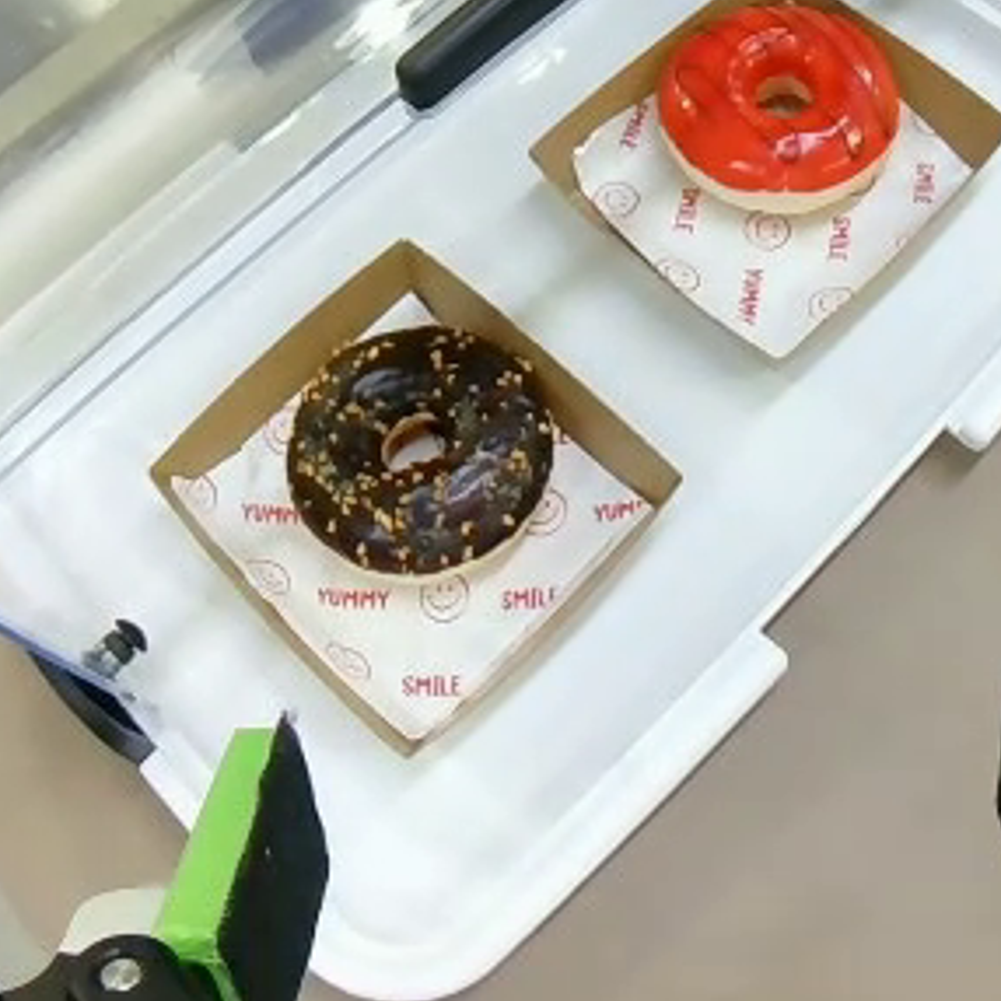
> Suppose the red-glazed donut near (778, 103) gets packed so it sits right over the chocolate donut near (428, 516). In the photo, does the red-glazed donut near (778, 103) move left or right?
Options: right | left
left
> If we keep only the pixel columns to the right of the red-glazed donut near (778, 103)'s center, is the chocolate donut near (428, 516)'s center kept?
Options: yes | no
no
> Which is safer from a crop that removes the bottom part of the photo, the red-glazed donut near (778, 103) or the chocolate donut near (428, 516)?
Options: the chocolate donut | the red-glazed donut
the red-glazed donut
